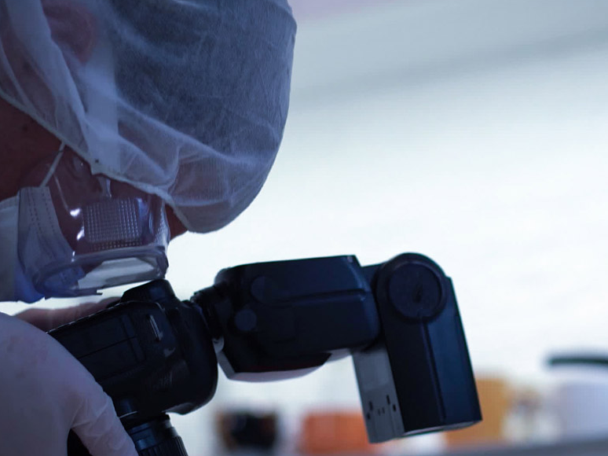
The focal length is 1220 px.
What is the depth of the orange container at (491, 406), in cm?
177.4
